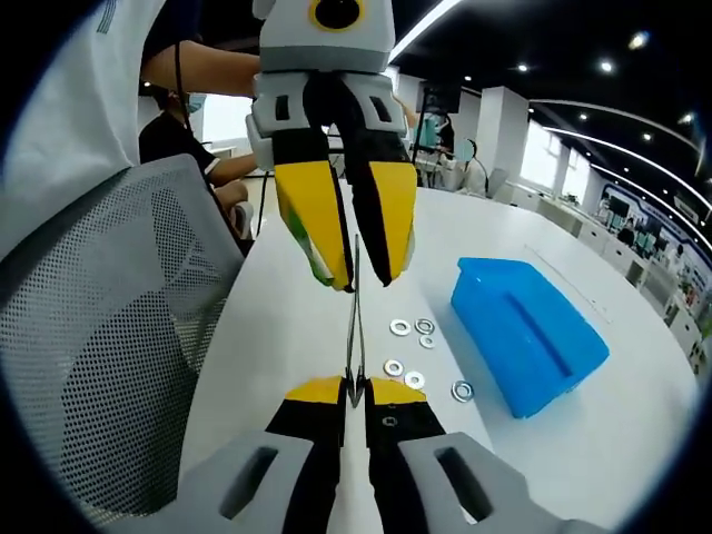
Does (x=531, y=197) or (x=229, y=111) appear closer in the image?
(x=531, y=197)

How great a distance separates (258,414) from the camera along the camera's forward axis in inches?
4.91

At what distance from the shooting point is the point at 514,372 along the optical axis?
0.140 meters

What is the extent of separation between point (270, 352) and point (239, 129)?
480.2 cm

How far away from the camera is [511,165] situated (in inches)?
129.29

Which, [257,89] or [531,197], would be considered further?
[531,197]

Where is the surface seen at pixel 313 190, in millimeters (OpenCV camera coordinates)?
(-16, -28, 78)

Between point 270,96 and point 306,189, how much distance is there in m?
0.065

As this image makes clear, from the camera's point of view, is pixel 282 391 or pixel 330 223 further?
pixel 282 391

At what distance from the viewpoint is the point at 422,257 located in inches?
13.14

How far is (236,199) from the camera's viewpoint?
92.0 cm

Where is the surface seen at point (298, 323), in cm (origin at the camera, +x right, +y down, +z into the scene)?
(-5.3, 4.6, 20.3)

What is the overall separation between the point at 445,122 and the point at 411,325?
2901 mm

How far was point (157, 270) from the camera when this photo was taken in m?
0.171

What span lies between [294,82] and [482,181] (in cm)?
248.3

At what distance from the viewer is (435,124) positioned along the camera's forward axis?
1664 millimetres

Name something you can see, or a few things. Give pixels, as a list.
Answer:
- mesh-backed chair (110, 300)

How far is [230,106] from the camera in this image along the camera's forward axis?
3.155 m
